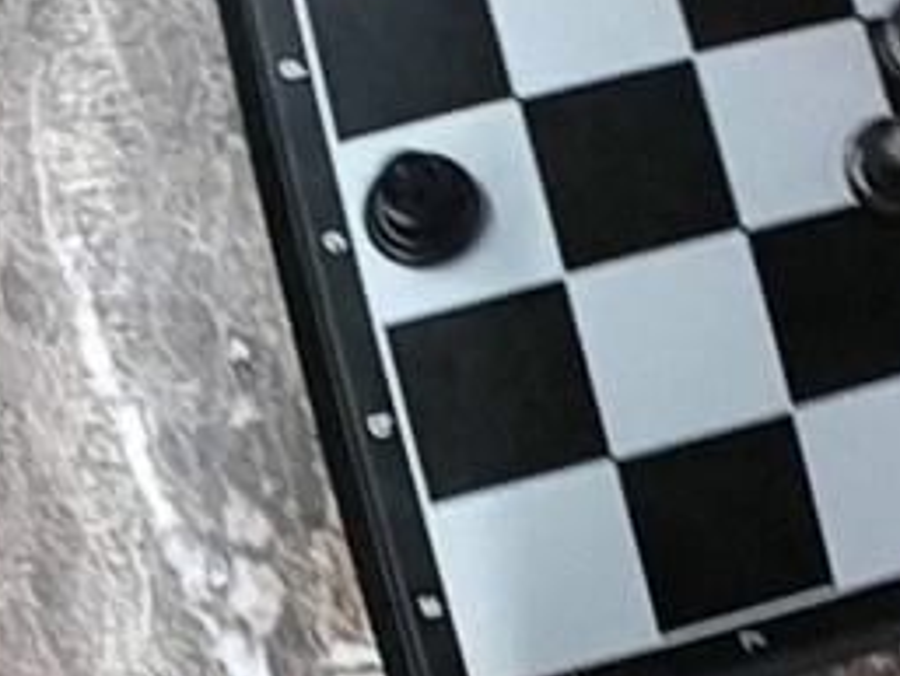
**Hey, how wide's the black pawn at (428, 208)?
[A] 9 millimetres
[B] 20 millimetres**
B

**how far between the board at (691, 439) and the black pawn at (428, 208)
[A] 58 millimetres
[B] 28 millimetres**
A

